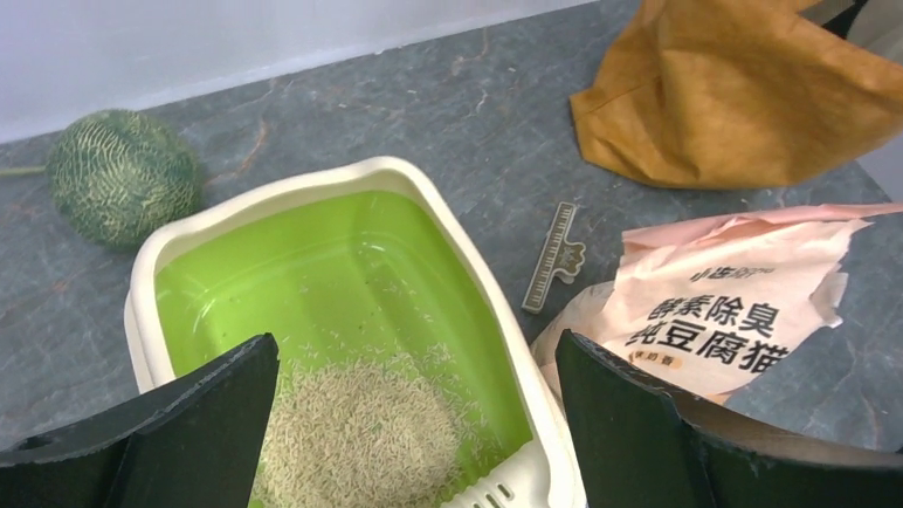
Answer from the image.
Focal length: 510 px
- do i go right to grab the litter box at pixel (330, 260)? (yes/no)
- No.
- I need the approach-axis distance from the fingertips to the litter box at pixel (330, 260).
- Around 10 inches forward.
